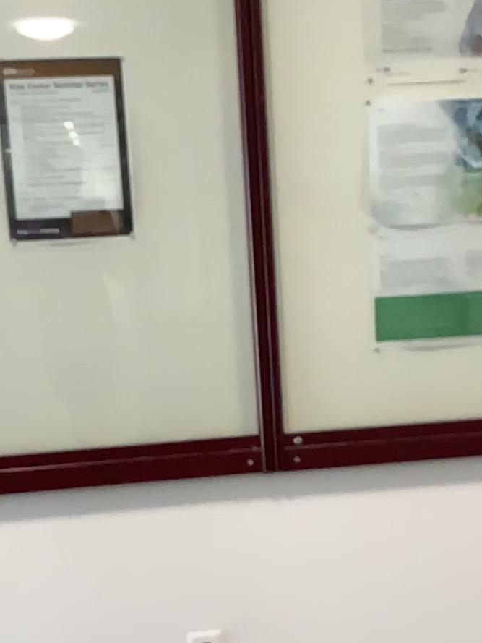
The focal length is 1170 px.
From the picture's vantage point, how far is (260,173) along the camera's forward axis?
2.74 metres

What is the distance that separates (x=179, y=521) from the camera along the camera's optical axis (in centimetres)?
283

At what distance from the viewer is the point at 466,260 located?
281cm

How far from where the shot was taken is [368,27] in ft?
8.98

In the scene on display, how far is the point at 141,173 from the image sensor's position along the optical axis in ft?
8.92

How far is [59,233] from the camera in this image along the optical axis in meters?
2.71

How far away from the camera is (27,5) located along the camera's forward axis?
2649 mm

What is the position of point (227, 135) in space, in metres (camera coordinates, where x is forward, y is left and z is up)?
(2.73, 0.03, 0.43)

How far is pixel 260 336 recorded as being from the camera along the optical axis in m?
2.78

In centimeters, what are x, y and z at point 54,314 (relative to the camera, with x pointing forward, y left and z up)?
(273, 43, 1)

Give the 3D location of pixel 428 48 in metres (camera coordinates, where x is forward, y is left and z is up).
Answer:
(2.75, -0.44, 0.63)

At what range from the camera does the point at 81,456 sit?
2766 millimetres
